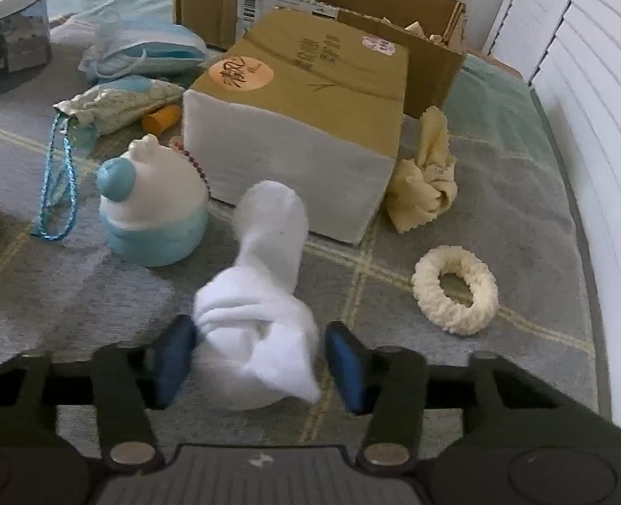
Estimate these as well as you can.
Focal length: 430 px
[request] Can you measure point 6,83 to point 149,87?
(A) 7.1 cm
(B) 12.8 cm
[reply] B
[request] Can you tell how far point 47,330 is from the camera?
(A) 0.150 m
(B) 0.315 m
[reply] A
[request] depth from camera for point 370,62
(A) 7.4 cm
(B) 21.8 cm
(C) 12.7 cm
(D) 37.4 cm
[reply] B
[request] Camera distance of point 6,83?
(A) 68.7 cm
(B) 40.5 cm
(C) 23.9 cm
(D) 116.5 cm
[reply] C
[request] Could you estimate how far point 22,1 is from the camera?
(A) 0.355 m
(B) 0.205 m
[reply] B
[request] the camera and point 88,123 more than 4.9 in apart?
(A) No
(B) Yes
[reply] B
